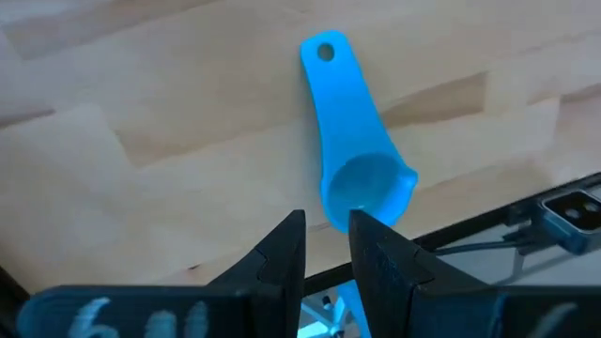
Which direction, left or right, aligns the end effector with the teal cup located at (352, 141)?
right

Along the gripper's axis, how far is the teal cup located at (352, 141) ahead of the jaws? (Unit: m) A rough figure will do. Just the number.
0.08

